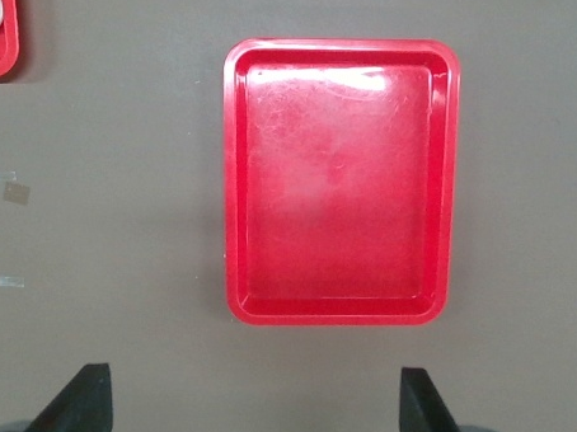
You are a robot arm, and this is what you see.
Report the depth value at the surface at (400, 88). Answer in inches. I'd estimate 22.5 in.
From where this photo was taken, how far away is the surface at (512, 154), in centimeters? It's 58.8 cm away.
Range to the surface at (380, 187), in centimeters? Maybe 59.5 cm.
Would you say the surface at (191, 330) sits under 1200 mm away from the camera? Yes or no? yes
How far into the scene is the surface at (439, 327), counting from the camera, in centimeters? Somewhere near 63.0 cm.
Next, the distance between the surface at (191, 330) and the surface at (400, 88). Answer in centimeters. ~39.5 cm
